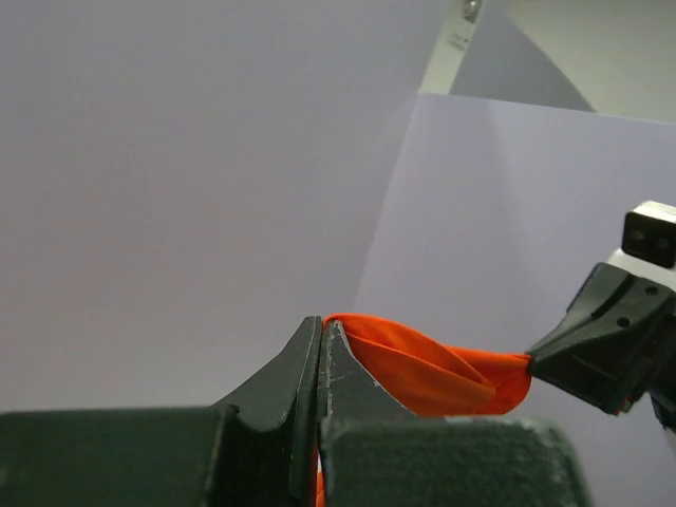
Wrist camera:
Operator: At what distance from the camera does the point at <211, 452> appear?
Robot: Approximately 0.034 m.
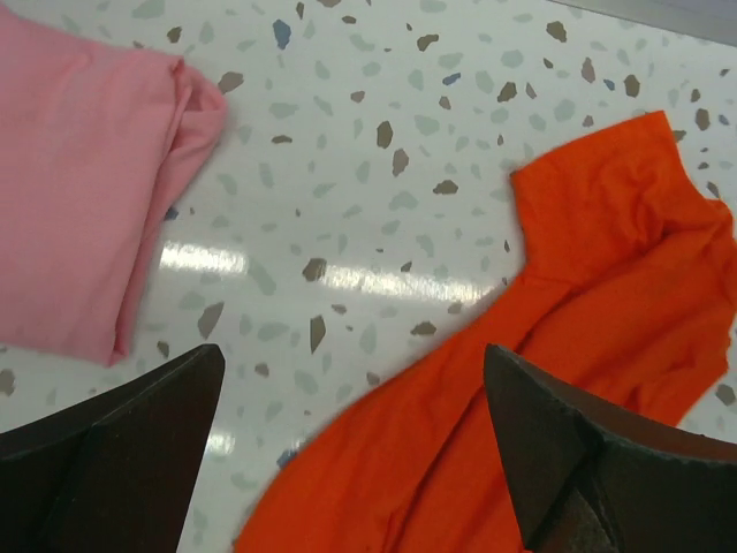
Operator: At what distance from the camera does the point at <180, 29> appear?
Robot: Approximately 0.312 m.
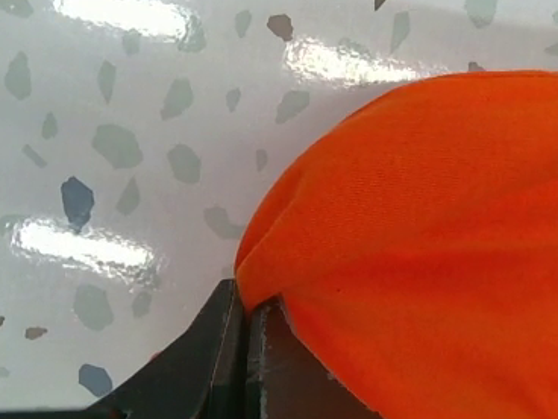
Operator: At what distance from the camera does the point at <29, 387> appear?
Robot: Approximately 0.243 m.
